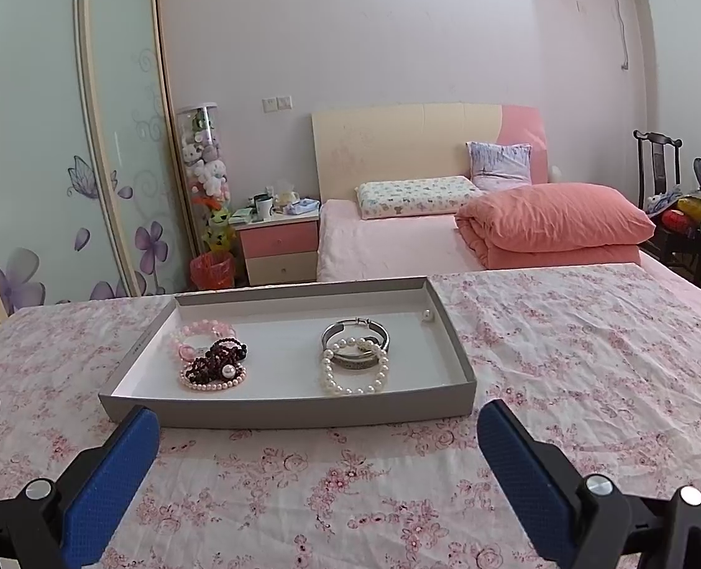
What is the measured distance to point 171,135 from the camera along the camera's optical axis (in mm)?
2096

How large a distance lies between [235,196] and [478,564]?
241.7cm

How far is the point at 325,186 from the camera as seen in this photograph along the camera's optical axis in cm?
225.6

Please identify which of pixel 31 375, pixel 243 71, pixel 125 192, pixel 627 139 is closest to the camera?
pixel 31 375

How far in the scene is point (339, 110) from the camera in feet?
6.93

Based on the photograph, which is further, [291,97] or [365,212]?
[291,97]

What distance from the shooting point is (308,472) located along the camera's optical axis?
25.1cm

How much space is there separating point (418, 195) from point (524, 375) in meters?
1.71

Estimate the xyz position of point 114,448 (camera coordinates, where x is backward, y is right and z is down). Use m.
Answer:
(-0.074, -0.057, 0.040)

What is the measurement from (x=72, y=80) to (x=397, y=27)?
5.981 ft

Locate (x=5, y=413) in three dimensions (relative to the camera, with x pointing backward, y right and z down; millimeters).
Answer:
(-290, -397, 149)

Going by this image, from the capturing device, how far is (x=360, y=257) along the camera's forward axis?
147.3 cm

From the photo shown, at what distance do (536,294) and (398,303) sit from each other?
190 millimetres

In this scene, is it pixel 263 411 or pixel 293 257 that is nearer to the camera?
pixel 263 411

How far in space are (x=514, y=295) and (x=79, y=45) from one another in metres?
1.86

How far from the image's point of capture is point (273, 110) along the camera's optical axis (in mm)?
2140

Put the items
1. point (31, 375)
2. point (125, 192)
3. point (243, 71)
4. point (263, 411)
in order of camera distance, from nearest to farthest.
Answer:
point (263, 411)
point (31, 375)
point (125, 192)
point (243, 71)

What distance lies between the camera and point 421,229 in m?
1.71

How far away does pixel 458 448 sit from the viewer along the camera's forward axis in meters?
0.26

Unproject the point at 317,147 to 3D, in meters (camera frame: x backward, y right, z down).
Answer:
(-2.176, -0.188, -0.816)

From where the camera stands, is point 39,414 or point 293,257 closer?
point 39,414

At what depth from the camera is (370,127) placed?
2.15 m

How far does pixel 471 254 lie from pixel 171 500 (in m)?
1.37
